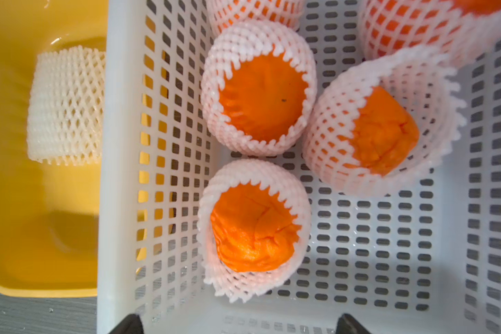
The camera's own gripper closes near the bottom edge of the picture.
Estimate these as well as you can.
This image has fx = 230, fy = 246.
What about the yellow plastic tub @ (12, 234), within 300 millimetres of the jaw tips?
yep
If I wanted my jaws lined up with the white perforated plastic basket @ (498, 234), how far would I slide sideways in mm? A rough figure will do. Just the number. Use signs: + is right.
172
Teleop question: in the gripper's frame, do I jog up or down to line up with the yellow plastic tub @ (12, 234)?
down
